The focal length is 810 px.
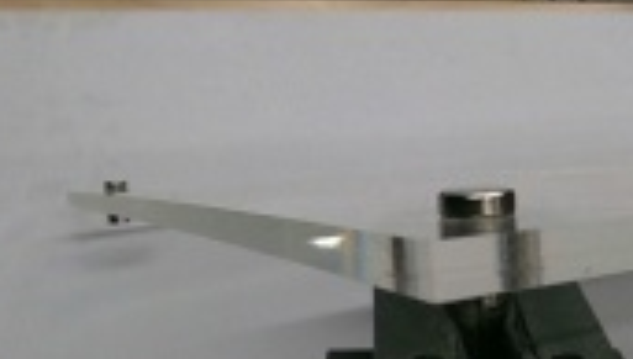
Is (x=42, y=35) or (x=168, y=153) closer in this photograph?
(x=168, y=153)

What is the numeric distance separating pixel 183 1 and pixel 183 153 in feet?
0.55

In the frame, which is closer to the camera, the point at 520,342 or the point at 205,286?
the point at 520,342

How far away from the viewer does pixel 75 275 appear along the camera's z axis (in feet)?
0.93

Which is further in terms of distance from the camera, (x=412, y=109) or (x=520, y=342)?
(x=412, y=109)

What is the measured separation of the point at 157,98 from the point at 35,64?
60 mm

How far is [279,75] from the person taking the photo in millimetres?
419

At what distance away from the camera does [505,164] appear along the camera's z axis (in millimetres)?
379

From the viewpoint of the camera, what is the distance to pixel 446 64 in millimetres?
459

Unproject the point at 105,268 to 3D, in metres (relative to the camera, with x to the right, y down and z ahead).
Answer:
(-0.073, 0.032, 0.286)

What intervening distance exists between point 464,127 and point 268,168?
0.362ft

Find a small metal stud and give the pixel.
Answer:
(479, 205)

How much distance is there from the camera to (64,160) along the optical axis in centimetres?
33.5

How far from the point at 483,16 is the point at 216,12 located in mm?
173

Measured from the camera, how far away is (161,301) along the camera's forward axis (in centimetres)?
27.7

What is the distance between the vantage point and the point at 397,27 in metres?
0.49

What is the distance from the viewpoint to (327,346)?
26.9 centimetres

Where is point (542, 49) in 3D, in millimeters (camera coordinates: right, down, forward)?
(140, -79, 496)
